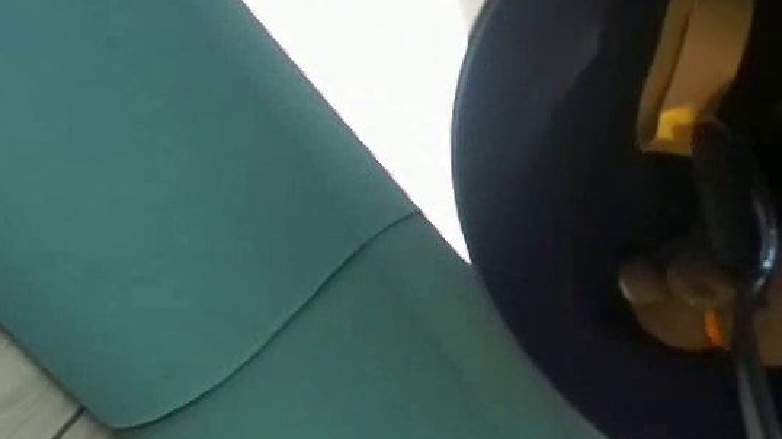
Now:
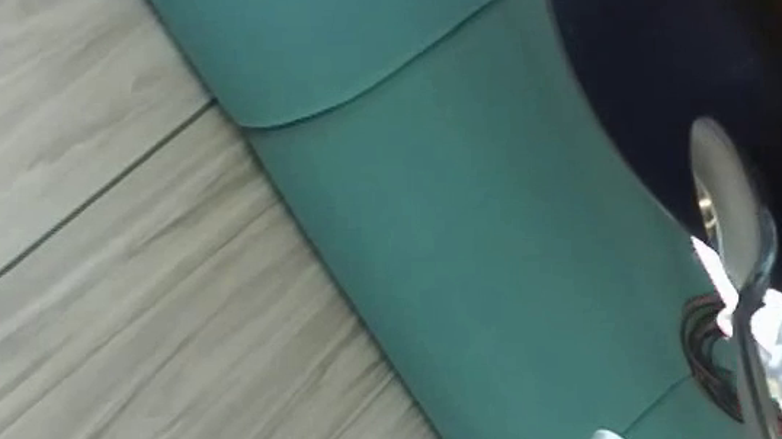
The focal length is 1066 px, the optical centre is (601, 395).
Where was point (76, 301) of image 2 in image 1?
out of view
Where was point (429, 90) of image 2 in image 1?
[306, 352]
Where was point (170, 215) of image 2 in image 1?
out of view
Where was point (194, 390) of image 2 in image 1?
out of view
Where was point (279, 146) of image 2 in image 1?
out of view
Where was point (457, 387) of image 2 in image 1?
out of view
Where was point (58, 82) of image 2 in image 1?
out of view
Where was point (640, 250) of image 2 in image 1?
out of view
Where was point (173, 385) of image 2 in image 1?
out of view
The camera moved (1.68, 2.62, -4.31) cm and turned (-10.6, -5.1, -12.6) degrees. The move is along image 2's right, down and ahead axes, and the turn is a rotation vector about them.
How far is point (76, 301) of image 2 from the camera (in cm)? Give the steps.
In image 1: out of view, so can't triangulate
Depth ≈ 140.1 cm
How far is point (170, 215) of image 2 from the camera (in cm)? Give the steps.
In image 1: out of view, so can't triangulate
Depth ≈ 147.7 cm
